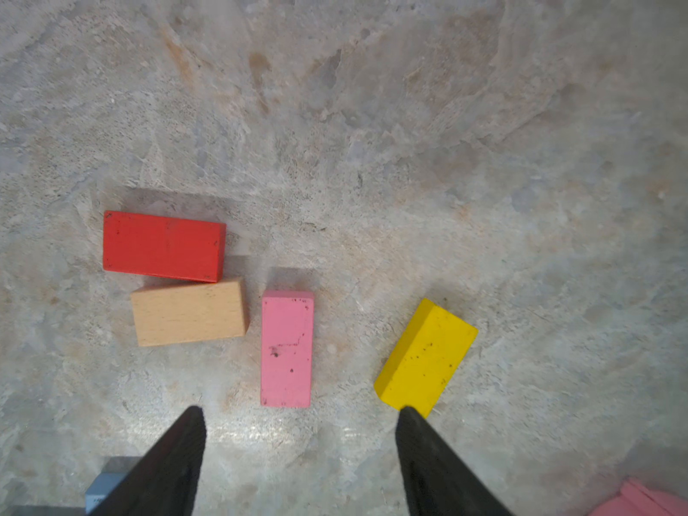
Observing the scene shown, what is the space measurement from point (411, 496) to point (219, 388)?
0.128 metres

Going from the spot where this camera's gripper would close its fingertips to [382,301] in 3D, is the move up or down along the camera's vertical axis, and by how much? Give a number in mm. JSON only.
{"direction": "up", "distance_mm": 26}

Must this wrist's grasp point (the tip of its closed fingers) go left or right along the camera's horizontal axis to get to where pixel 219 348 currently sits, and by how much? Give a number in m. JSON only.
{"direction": "left", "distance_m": 0.063}

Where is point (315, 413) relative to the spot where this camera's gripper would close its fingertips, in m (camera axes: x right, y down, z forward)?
(-0.006, 0.042, 0.089)

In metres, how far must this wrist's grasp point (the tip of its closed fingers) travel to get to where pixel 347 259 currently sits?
0.096

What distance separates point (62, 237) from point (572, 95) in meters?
0.301

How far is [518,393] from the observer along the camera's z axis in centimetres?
20.4

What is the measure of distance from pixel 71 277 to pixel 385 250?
185 mm

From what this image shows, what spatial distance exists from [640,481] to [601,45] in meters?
0.258

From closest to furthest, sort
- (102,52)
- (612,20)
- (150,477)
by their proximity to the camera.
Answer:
(150,477) → (102,52) → (612,20)

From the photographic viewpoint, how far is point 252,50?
15.1 centimetres

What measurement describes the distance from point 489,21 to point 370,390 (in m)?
0.210

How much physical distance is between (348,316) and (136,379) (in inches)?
5.29

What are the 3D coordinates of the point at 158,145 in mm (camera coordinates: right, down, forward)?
(-103, -58, 148)

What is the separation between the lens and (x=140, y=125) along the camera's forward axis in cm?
14.5

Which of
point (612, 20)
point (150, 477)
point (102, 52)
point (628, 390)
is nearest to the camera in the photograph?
point (150, 477)

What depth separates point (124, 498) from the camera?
54 millimetres

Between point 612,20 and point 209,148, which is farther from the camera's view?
point 612,20

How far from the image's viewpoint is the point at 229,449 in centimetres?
17.6

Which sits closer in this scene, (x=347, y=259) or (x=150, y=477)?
(x=150, y=477)

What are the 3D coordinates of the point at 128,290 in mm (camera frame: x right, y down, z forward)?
(-127, 18, 154)

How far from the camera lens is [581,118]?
7.36 inches

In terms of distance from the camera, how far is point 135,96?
14.3 cm

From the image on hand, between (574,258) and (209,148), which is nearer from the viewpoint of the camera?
(209,148)

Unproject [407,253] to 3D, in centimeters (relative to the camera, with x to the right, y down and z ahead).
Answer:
(3.6, -0.2, 18.0)

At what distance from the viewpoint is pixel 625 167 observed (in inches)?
7.68

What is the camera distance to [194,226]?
0.470 feet
